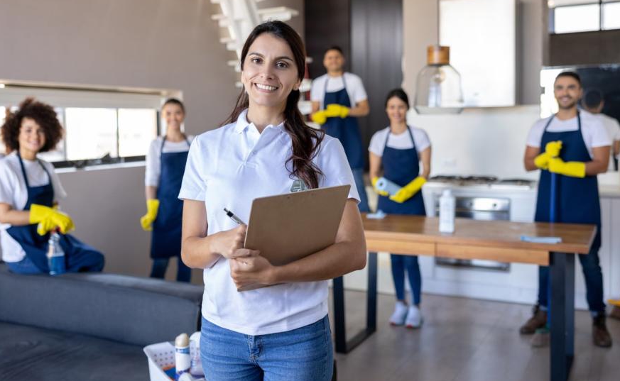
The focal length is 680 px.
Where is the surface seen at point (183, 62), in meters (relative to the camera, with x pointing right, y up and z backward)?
(-0.96, 0.97, -5.20)

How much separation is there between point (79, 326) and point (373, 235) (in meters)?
1.55

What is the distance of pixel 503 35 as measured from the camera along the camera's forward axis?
16.2 feet

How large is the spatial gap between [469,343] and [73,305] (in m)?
2.27

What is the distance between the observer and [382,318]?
4668 millimetres

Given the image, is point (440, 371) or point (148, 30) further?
point (148, 30)

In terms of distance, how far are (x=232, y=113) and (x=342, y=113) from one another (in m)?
3.32

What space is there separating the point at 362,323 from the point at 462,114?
197cm

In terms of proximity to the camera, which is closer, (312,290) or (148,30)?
(312,290)

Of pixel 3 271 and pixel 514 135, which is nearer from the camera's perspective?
pixel 3 271

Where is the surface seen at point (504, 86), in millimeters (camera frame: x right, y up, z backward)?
(1410, 752, -4976)

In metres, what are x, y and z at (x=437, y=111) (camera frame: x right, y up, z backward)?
(0.87, 0.54, -4.68)

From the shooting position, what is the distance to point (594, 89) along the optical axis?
5369mm

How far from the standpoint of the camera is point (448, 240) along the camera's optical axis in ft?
11.3

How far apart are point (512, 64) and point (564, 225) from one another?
1599 mm

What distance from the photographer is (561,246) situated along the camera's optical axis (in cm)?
323

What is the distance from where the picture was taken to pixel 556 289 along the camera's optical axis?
3.31m

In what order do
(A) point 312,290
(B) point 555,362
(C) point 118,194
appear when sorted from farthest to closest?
1. (C) point 118,194
2. (B) point 555,362
3. (A) point 312,290

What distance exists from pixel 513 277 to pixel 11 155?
3.43 m

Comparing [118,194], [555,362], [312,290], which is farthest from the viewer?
[118,194]

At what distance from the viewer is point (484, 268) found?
16.5 ft

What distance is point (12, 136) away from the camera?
3.52 m

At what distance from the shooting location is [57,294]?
3200mm
